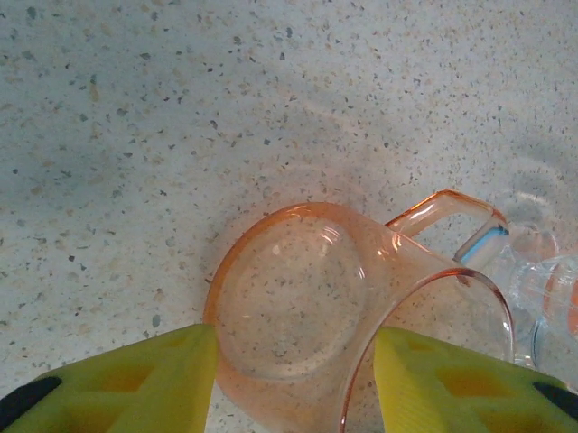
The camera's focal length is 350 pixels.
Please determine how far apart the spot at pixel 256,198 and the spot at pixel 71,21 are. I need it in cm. 9.5
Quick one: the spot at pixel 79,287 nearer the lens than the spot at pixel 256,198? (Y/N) Y
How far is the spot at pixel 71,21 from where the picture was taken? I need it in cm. 12.2
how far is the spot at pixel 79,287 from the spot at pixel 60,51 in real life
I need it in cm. 8.5
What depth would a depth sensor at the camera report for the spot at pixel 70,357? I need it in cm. 13.3
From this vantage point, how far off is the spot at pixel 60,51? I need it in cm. 12.2
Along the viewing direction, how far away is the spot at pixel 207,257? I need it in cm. 15.5
